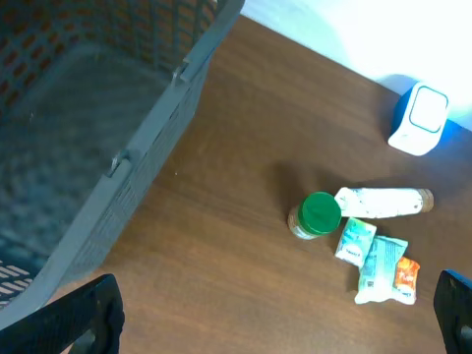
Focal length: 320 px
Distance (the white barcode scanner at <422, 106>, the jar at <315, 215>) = 339 millimeters
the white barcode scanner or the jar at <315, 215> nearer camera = The jar
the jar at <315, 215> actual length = 89 millimeters
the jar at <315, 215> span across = 61 millimeters
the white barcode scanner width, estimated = 98 millimeters
